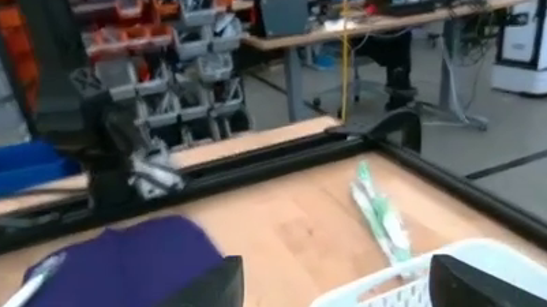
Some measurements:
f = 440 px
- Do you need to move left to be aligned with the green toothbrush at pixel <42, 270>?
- Yes
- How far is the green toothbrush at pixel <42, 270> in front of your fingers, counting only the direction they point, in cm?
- Roughly 30.5 cm
